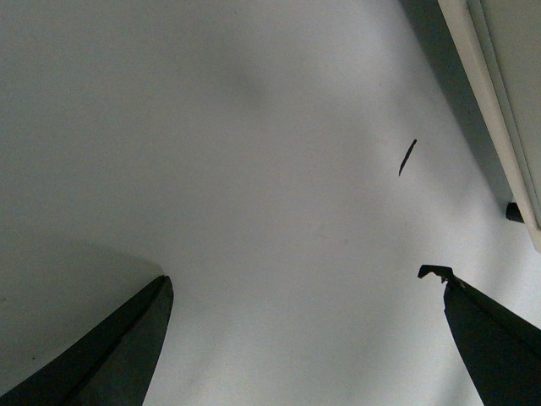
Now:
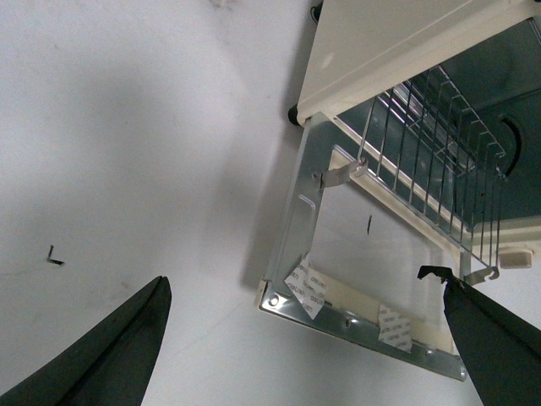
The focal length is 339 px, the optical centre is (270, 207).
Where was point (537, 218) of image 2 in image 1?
out of view
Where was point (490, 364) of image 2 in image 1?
on the gripper
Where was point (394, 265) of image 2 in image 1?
[432, 231]
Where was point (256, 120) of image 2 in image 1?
out of view
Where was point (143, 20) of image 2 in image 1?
out of view
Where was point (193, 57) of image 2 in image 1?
out of view
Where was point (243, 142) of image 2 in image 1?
out of view
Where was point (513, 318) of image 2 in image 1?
on the gripper
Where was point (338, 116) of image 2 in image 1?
out of view
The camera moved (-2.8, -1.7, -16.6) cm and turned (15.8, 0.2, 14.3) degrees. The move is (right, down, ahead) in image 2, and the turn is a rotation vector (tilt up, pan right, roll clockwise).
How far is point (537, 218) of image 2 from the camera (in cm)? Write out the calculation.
Match in image 1: out of view, so can't triangulate
Depth by eye ≈ 36.1 cm
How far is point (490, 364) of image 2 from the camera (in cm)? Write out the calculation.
Match in image 1: it moves with the camera, so can't triangulate
Depth by eye ≈ 8.1 cm
